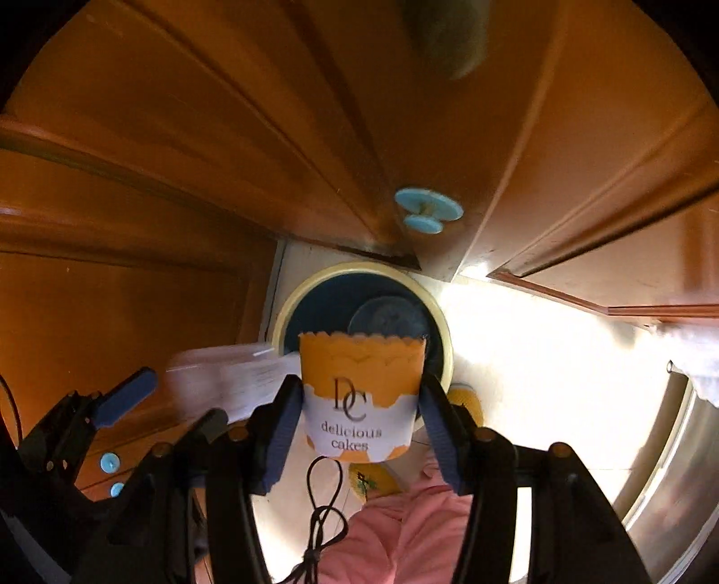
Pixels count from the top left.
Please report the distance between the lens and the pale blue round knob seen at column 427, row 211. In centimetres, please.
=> 14.9cm
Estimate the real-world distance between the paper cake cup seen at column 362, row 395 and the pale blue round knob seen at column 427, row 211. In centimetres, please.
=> 10.9cm
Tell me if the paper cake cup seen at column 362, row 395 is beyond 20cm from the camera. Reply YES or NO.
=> NO
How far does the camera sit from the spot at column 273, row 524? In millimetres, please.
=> 643mm
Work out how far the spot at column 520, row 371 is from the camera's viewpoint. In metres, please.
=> 0.489m
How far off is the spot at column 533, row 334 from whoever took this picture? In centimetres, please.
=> 48.1cm
